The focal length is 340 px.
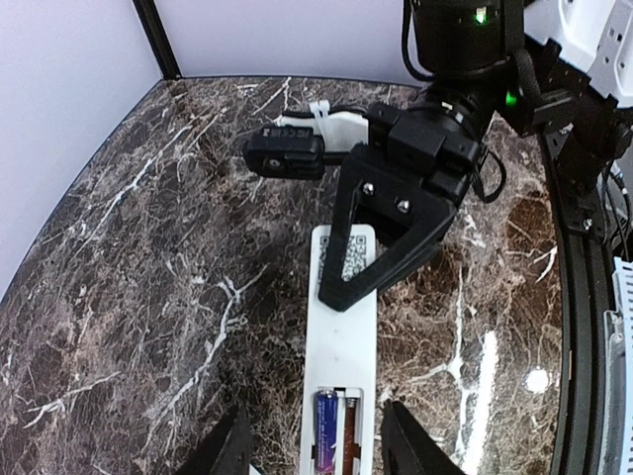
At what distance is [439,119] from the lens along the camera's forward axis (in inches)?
7.34

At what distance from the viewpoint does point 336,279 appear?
170 millimetres

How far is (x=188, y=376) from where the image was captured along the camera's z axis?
0.948 ft

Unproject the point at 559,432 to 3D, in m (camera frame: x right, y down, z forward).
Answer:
(0.226, 0.175, 0.212)

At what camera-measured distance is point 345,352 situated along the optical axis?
0.159 m

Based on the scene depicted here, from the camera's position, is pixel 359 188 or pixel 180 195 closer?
pixel 359 188

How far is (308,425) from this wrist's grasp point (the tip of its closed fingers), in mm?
67

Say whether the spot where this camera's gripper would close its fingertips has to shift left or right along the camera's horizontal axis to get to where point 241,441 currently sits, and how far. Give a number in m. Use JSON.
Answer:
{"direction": "left", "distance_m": 0.021}

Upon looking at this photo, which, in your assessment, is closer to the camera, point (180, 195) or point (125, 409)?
point (125, 409)

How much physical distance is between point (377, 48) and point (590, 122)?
388 millimetres

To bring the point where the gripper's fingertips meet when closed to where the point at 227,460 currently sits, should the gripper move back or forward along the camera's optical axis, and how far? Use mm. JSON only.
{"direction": "back", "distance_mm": 24}

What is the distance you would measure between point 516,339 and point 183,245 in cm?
36.5

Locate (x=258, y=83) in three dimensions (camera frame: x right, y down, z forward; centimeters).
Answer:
(-8.6, -27.0, 54.7)

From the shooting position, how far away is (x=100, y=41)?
0.481 m

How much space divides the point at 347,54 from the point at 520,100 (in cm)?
45.3

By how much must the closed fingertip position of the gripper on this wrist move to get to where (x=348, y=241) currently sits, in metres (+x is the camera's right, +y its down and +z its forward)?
(0.019, -0.052, 0.090)

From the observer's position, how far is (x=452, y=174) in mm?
159

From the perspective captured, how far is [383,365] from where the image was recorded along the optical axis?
27.6 centimetres

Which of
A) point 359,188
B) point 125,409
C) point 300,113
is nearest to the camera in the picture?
point 359,188

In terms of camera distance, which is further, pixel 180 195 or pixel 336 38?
pixel 336 38

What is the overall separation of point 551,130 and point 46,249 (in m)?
0.613

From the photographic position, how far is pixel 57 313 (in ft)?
1.119

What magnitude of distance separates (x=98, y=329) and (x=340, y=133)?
0.330 meters

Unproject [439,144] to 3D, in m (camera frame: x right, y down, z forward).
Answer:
(0.064, -0.045, 0.152)

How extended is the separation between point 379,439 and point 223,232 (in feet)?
0.879

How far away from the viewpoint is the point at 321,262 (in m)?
0.180

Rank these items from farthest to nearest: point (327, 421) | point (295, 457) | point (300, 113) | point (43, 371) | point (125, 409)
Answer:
point (43, 371), point (125, 409), point (295, 457), point (300, 113), point (327, 421)
